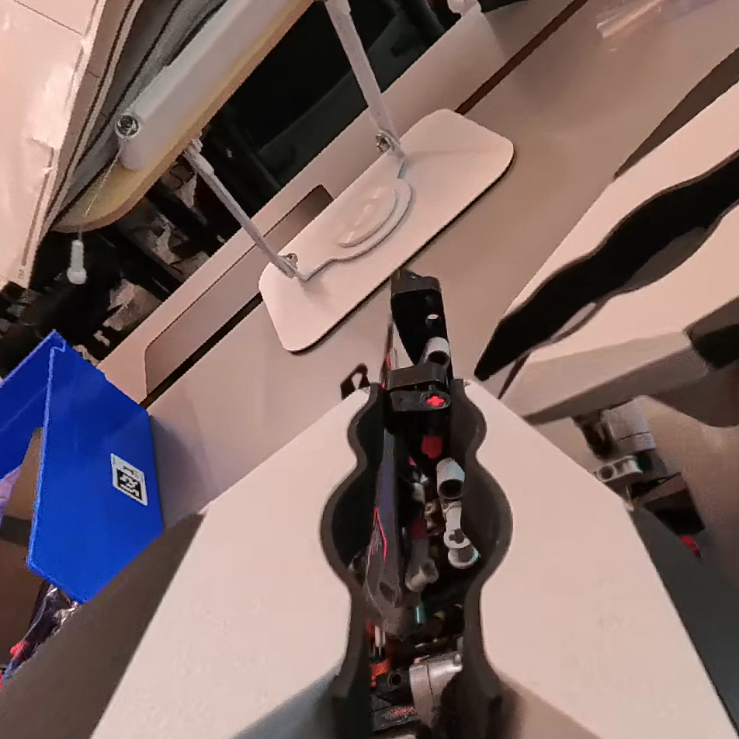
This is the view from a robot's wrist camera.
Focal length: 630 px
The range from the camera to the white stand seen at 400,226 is 19.8 inches.
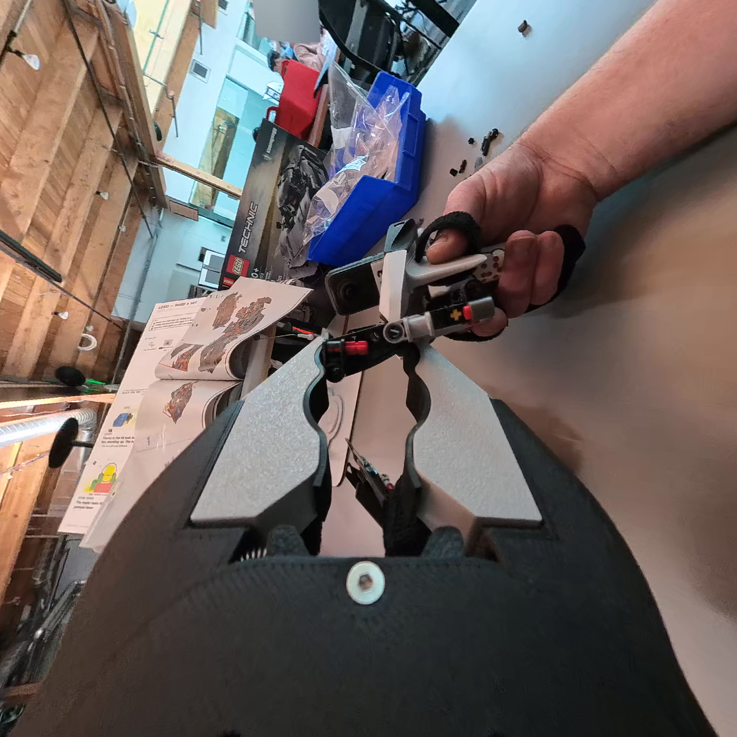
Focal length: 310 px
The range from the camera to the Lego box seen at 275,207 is 27.1 inches.
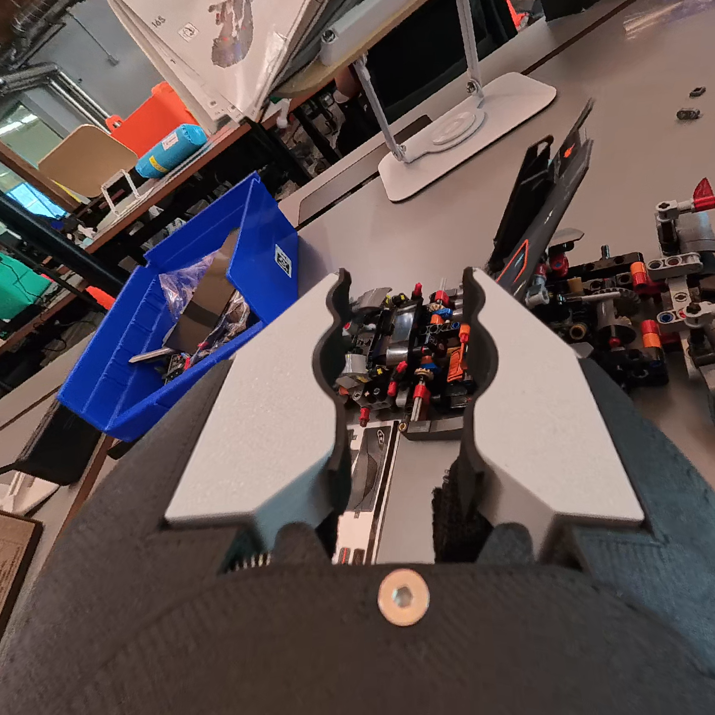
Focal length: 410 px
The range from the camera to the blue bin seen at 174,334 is 20.6 inches.
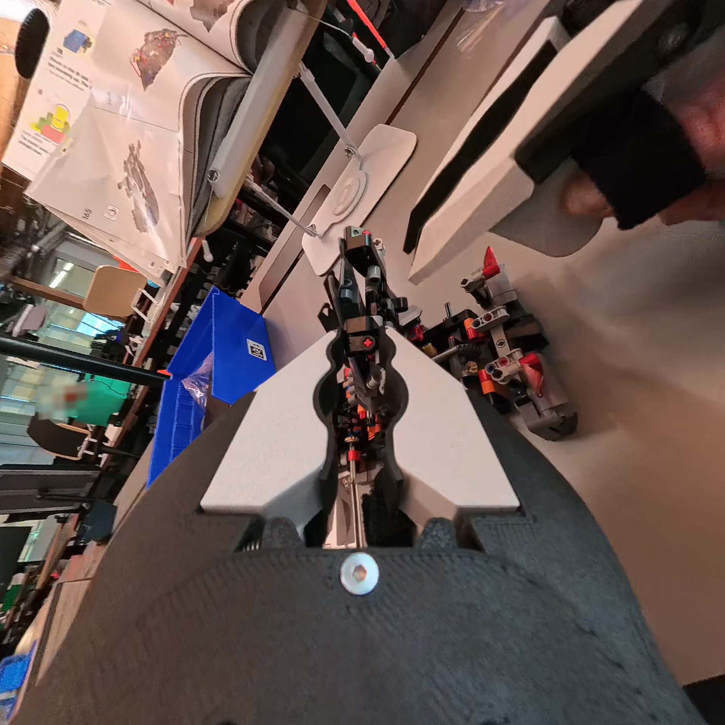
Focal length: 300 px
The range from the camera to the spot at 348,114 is 45.2 inches.
